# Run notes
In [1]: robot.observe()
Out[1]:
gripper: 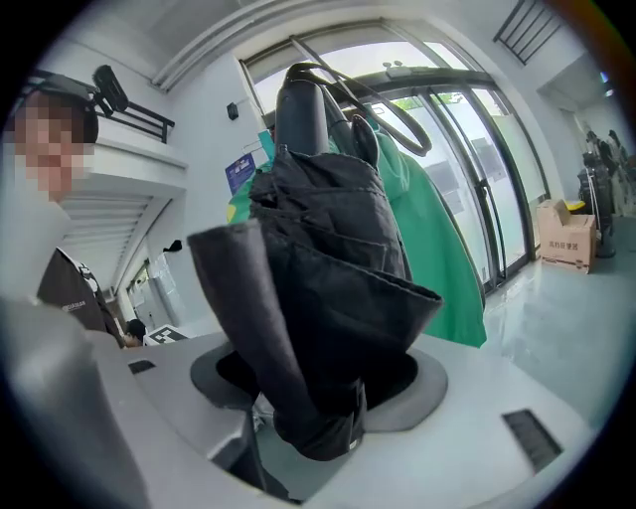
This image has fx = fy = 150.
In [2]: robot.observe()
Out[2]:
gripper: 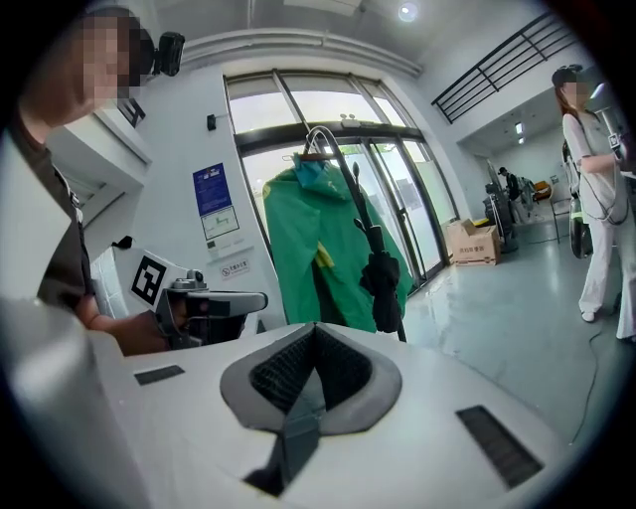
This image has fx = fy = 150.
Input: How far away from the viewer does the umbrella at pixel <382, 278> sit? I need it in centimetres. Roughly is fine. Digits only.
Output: 35
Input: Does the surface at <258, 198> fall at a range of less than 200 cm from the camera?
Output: Yes.
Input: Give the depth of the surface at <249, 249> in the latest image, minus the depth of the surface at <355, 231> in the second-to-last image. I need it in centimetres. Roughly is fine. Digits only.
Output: 111
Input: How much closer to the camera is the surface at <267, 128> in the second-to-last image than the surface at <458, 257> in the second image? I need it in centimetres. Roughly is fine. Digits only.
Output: 71
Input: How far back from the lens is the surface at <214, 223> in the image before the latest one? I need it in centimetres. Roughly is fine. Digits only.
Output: 123
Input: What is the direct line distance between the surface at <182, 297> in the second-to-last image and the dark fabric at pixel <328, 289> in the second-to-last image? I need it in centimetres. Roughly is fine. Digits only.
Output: 184
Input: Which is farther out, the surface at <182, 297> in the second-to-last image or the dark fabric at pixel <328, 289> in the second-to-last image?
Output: surface at <182, 297> in the second-to-last image
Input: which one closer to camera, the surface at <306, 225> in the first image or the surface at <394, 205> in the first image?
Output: surface at <306, 225> in the first image
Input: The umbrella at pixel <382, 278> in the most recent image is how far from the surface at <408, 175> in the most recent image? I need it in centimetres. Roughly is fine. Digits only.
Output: 275
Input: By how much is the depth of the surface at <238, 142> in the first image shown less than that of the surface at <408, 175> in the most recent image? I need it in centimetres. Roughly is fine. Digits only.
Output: 114
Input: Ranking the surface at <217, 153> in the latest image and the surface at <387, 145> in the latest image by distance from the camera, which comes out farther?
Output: surface at <387, 145> in the latest image
